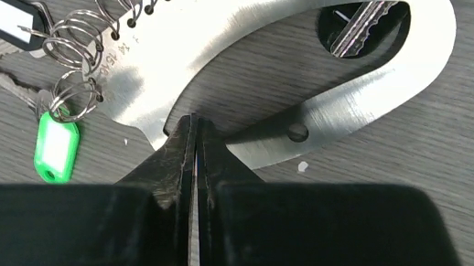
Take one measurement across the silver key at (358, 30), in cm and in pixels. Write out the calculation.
Physical size ~ 2.2 cm
Endpoints: (339, 57), (380, 1)
Apparent size = sqrt((380 - 339)**2 + (57 - 1)**2) = 69 px
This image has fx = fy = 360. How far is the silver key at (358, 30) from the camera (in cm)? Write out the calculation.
Distance from the camera = focal length * physical size / apparent size = 360 * 2.2 / 69 = 11.5 cm
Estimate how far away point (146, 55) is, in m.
0.148
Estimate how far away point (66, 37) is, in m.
0.163
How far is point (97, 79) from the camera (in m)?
0.160
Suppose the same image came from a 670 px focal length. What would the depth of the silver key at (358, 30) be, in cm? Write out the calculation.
Distance from the camera = focal length * physical size / apparent size = 670 * 2.2 / 69 = 21.4 cm
